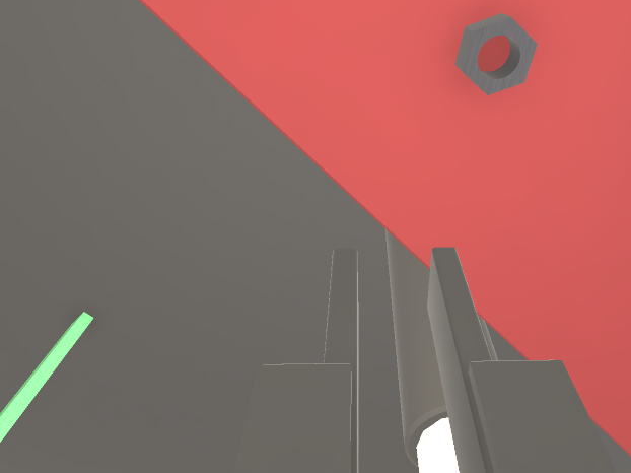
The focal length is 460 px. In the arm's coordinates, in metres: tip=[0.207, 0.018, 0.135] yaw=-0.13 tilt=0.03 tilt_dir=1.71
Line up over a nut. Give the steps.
Nut: pixel (512, 64)
Going straight down, the gripper lands at: (377, 116)
Gap right in the image ~ 0.067 m
Gap up in the image ~ 0.029 m
Image right, in the arm's axes = (cos(yaw), sin(yaw)) = (cos(-0.13), sin(-0.13)) = (0.992, -0.130)
Image up, in the arm's axes = (-sin(yaw), cos(yaw)) = (0.130, 0.992)
Move = gap right * image right + gap up * image up = 0.067 * (0.992, -0.130) + 0.029 * (0.130, 0.992) = (0.070, 0.020) m
Goal = tip + move = (0.207, 0.018) + (0.070, 0.020) = (0.277, 0.038) m
Length of the move = sqrt(0.070**2 + 0.020**2) = 0.073 m
Lined up already (within 0.02 m)? 0.073 >= 0.02, so no
